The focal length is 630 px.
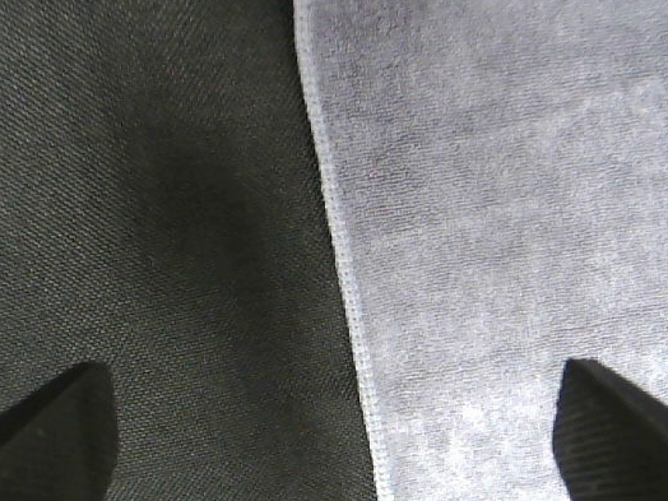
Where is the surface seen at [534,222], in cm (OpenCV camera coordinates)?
(7.6, -1.1, 23.9)

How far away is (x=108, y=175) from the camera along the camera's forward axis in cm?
21.8

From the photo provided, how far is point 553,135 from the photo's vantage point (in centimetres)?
23.4

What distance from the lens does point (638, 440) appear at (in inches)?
3.70

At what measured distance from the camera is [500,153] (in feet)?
0.763

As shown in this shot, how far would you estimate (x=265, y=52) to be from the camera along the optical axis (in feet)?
0.710

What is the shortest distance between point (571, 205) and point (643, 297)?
4.9 cm

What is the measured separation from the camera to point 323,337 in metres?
0.238

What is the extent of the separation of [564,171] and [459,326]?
0.071 meters

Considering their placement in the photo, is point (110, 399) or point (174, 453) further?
point (174, 453)

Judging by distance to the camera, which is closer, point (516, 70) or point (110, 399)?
point (110, 399)

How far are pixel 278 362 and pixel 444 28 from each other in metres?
0.136

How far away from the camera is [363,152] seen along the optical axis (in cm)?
22.7

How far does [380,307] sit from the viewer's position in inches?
9.39

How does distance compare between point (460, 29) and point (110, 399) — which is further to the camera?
point (460, 29)

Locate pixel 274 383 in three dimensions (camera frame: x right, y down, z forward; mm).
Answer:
(-22, 50, 239)

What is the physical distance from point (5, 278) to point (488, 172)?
17.6 cm

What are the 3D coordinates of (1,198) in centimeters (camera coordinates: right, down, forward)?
(-11.2, -1.8, 21.5)

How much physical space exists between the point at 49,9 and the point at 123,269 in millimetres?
89

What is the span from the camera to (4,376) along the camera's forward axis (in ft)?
0.744

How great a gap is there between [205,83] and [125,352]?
100 millimetres
